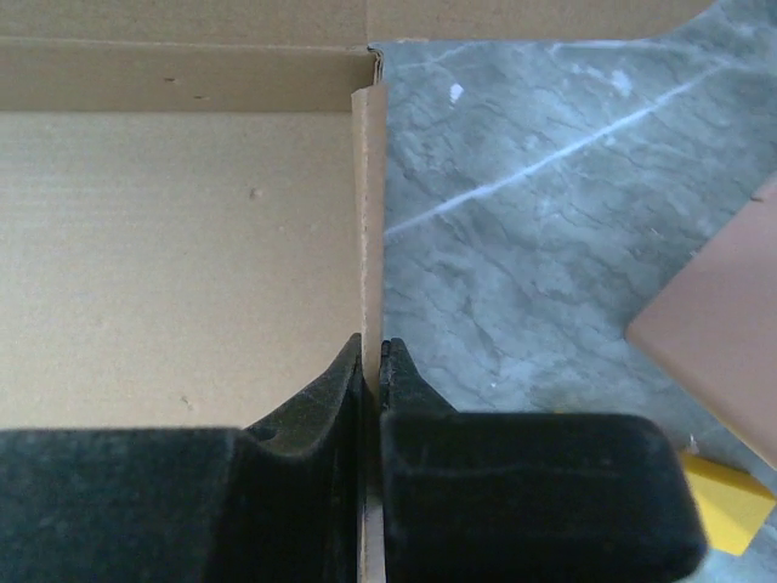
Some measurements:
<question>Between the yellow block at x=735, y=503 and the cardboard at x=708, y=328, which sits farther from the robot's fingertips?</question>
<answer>The yellow block</answer>
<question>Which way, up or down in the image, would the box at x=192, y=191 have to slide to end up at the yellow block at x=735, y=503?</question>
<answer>Down</answer>
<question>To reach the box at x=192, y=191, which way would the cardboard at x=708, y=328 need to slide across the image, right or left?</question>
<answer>Left</answer>
